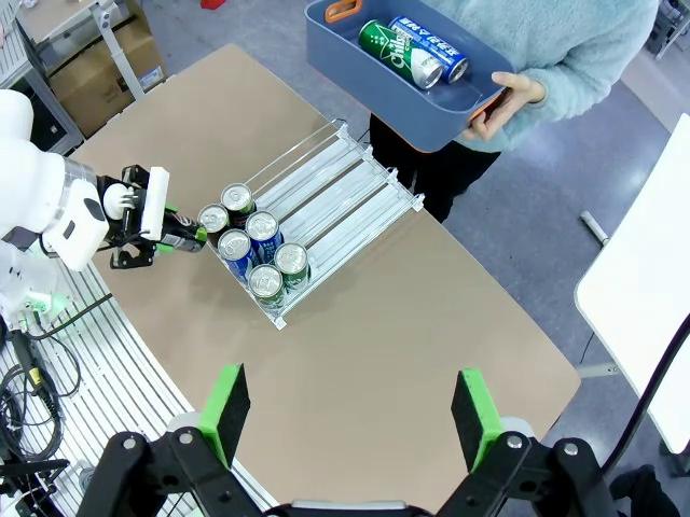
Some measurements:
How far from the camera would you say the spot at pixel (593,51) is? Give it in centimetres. It's roughly 46.9 centimetres from the lens.
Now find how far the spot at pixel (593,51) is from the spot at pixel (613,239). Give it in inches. 20.2 inches
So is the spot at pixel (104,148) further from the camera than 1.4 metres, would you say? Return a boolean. false
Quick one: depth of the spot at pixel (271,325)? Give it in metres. 0.694 metres, roughly.
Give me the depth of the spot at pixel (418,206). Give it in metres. 0.766 metres from the camera.
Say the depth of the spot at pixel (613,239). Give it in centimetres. The spot at pixel (613,239) sits about 80.4 centimetres away.
